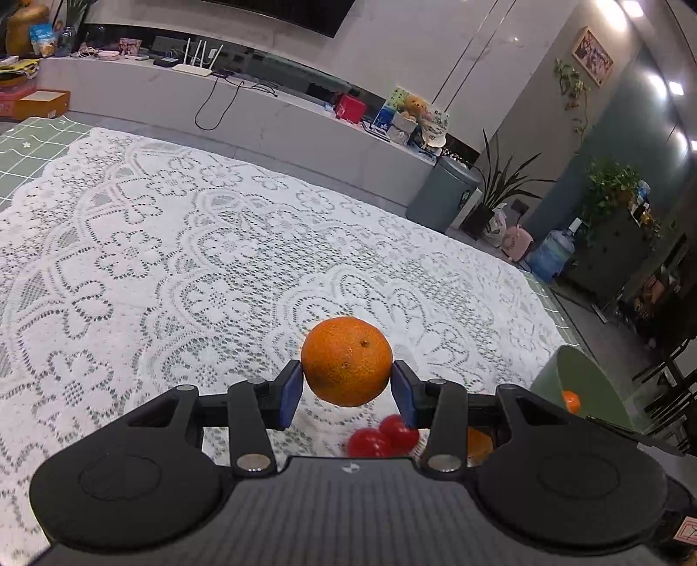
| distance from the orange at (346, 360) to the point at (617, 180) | 301 centimetres. |
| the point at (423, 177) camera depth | 174 centimetres. |
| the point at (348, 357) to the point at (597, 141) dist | 288 centimetres. |
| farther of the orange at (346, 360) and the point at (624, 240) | The point at (624, 240). |
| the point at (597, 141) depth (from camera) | 183 centimetres. |
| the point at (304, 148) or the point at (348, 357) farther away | The point at (304, 148). |
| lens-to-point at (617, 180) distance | 190 centimetres. |
